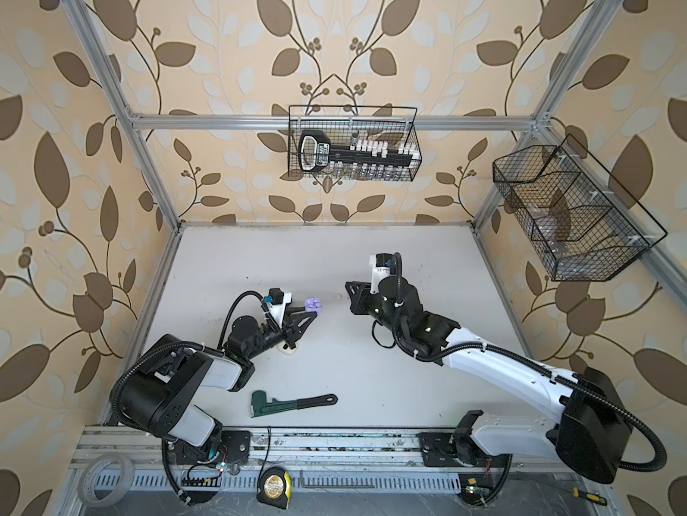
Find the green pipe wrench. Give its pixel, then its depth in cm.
(258, 406), 80.0 cm
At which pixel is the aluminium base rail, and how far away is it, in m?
(306, 461), 0.739 m
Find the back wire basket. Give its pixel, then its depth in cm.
(350, 144), 82.6 cm
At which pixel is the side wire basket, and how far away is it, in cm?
(556, 203), 82.7 cm
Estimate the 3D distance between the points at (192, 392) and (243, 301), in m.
0.317
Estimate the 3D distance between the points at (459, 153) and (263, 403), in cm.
95.6
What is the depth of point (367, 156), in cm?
83.8
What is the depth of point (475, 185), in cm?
111.8
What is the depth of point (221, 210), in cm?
120.9
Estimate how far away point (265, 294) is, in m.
0.735
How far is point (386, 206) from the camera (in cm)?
120.0
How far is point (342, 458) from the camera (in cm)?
74.2
